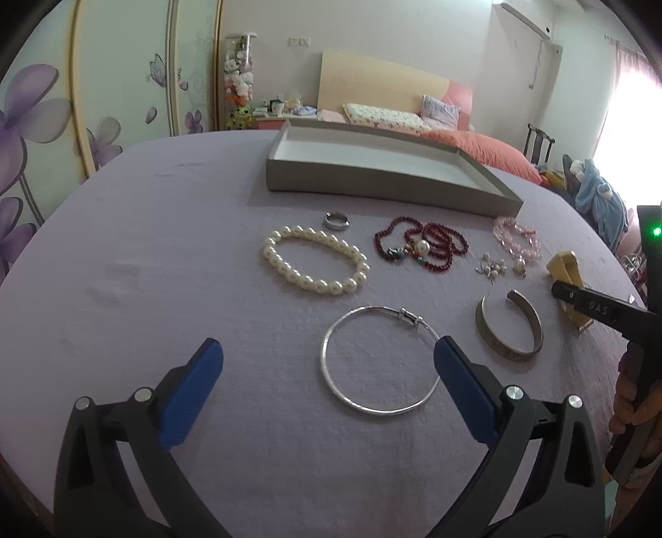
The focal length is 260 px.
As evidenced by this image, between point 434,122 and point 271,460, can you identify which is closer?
point 271,460

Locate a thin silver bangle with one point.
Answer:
(364, 403)

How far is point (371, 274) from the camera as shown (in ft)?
0.585

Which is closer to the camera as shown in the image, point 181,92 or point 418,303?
point 418,303

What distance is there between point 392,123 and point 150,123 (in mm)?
1577

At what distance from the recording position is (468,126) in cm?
195.9

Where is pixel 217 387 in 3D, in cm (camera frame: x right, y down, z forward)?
(-5.7, 5.9, 10.9)

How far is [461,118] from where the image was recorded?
75.50 inches

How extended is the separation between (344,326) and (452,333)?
2.83 inches

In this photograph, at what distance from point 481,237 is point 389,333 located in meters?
0.174

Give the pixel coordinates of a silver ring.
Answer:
(337,221)

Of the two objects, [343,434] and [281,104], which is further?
[281,104]

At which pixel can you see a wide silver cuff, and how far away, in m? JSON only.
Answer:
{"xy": [511, 331], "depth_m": 0.153}

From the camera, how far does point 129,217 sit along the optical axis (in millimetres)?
196

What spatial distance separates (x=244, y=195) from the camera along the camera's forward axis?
0.777 ft

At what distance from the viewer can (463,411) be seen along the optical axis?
0.249 feet

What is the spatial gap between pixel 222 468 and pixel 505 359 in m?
0.180

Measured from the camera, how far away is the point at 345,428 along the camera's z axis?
10.4 centimetres

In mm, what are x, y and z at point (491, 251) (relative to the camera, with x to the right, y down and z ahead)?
(166, -19, 223)

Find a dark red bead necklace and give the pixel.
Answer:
(422, 242)

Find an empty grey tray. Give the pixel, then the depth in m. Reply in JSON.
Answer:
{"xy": [389, 178], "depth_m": 0.239}

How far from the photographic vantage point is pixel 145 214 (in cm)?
20.2

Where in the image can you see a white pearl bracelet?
(314, 258)
